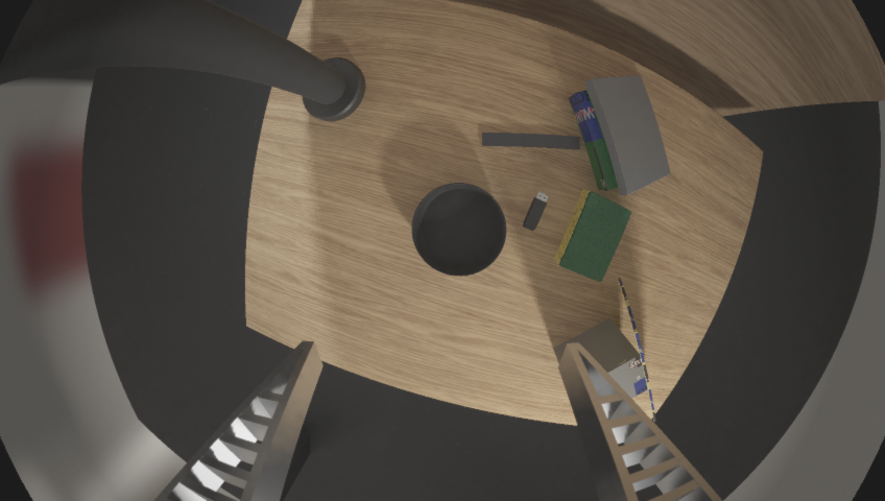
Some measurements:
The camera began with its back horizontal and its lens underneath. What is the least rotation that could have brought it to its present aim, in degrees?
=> Approx. 15°.
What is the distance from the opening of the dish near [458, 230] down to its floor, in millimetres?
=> Approx. 29 mm.
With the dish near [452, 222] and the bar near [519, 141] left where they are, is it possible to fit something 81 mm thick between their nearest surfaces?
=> No.
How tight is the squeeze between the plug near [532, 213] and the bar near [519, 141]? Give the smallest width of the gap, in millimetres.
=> Approx. 56 mm.
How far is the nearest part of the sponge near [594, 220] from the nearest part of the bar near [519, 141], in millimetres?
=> Approx. 52 mm.
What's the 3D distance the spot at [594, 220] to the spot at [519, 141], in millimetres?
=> Approx. 134 mm.
